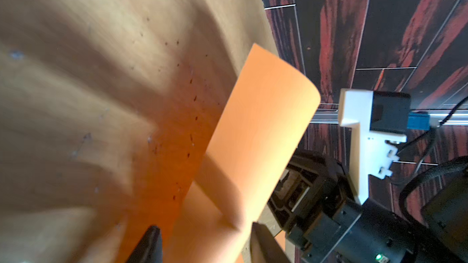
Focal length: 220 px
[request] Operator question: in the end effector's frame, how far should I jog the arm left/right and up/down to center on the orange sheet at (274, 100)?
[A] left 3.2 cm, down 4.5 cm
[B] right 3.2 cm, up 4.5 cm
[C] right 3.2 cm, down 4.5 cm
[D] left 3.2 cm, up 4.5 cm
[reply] B
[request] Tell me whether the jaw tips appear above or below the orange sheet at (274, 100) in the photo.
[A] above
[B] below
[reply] B
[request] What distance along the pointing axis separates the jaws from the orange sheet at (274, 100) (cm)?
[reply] 2.9 cm
